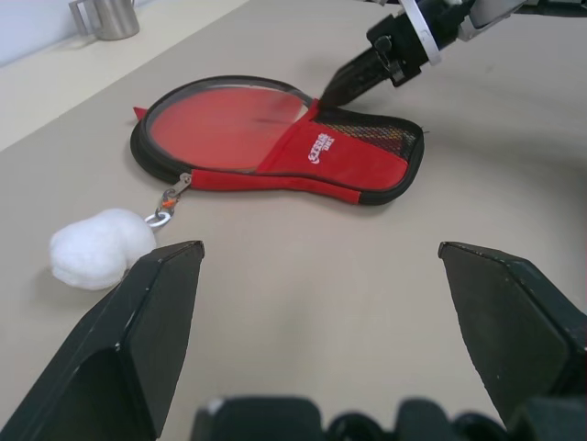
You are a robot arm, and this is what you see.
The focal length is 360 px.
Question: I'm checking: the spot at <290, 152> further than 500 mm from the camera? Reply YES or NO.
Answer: NO

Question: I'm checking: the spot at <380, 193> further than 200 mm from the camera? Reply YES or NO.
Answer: YES

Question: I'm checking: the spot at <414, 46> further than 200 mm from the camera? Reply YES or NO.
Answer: YES

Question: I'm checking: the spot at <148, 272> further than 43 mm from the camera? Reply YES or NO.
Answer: YES

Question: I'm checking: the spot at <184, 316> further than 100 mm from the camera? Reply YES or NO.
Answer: NO

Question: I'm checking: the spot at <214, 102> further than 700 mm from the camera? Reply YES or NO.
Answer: NO

